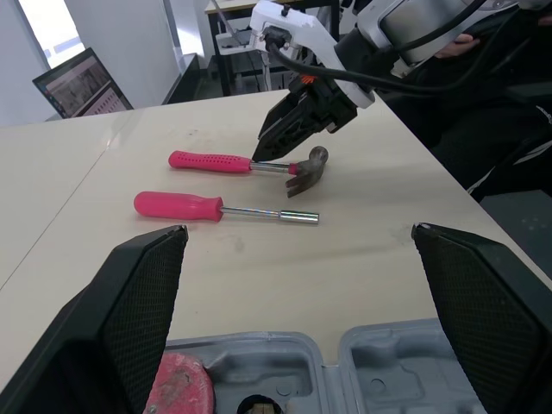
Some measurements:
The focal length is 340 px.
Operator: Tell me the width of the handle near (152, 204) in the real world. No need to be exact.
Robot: Approximately 2 cm.
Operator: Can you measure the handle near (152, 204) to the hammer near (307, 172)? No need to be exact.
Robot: About 15 cm.
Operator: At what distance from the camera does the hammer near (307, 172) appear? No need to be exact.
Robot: Maybe 33 cm.
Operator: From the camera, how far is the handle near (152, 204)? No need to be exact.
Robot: The camera is 32 cm from the handle near (152, 204).
